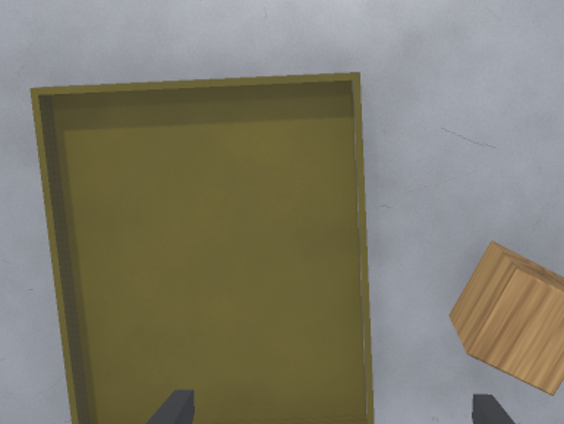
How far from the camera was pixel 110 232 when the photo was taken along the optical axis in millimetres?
280

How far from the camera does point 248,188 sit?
27.0 centimetres

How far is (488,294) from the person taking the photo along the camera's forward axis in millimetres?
248

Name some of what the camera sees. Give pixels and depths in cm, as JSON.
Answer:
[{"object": "tray", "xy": [210, 254], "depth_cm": 27.9}, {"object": "cube", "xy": [523, 319], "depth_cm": 23.7}]

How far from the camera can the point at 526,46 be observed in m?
0.249

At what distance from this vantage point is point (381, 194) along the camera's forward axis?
0.270 meters

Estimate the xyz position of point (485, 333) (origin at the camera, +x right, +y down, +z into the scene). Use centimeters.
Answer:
(8.0, 4.7, 24.0)

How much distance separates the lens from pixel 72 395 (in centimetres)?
28.6

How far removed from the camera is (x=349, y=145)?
26.3cm

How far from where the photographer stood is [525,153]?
260 millimetres
